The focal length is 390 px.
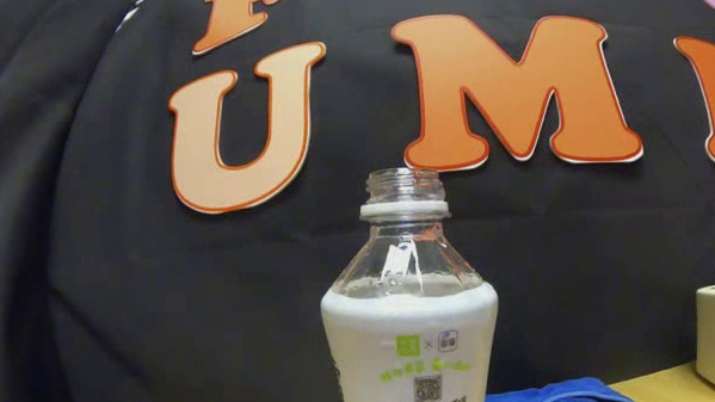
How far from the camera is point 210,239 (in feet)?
1.772

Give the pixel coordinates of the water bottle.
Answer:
(412, 384)

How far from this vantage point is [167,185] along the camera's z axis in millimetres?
589

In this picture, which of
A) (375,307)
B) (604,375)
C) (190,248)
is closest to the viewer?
(375,307)

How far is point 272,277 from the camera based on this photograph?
19.92 inches

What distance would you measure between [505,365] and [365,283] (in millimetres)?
439

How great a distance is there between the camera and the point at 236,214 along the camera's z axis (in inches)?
21.18

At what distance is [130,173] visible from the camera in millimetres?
627

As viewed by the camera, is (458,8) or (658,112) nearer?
(658,112)

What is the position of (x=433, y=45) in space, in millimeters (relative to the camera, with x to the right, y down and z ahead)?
(105, -275, 536)

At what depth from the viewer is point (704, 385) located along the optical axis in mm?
297

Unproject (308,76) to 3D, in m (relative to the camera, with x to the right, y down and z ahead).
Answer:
(-0.082, -0.226, 0.578)

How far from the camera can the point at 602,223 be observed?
42.8 cm

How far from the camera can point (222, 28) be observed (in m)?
0.729

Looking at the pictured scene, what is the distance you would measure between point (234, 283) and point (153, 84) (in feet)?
1.791

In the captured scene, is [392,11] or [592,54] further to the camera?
[392,11]

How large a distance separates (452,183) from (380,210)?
14.97 inches

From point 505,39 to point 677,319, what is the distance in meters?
0.551
